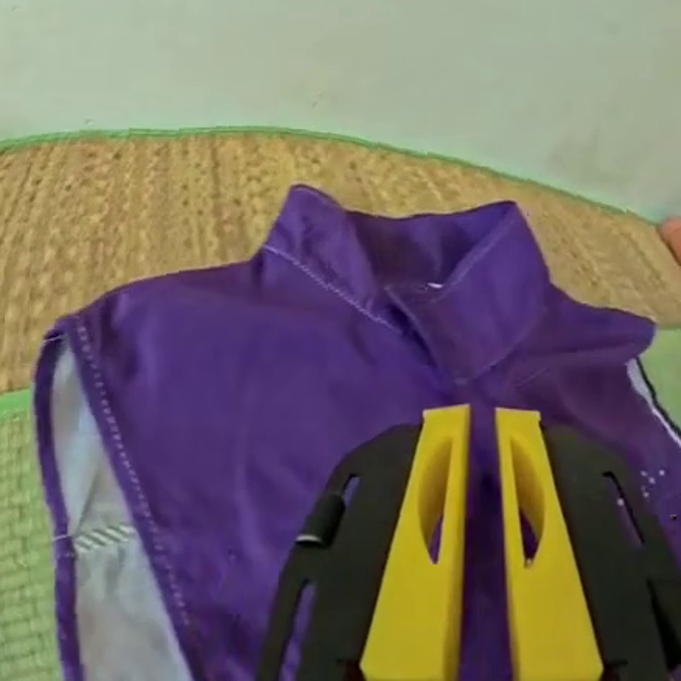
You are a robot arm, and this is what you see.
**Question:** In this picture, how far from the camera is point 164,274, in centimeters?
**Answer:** 37.1 centimeters

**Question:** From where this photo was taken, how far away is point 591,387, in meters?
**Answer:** 0.438 meters

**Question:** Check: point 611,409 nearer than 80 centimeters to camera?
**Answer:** yes

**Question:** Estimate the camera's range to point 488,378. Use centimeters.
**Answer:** 39.9 centimeters

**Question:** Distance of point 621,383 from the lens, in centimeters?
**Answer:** 46.4 centimeters

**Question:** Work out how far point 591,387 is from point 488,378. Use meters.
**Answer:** 0.148 meters

